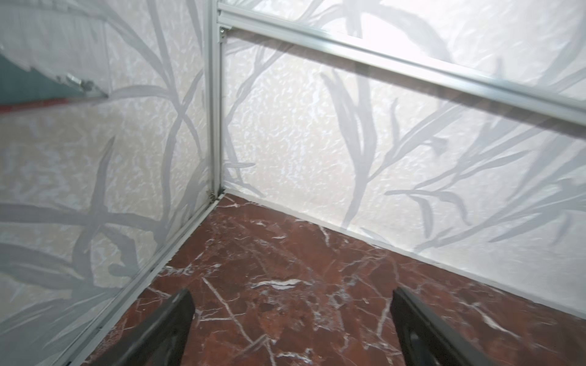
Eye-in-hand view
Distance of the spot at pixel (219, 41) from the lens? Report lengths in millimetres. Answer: About 412 millimetres.
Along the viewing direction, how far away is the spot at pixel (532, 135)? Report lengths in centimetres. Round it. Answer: About 39 centimetres.
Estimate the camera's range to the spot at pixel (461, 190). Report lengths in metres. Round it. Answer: About 0.47 metres.
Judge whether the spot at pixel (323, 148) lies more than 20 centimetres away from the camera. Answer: Yes.
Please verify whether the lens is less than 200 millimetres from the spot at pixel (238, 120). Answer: No.
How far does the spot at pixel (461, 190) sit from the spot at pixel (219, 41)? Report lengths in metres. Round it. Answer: About 0.61 metres.
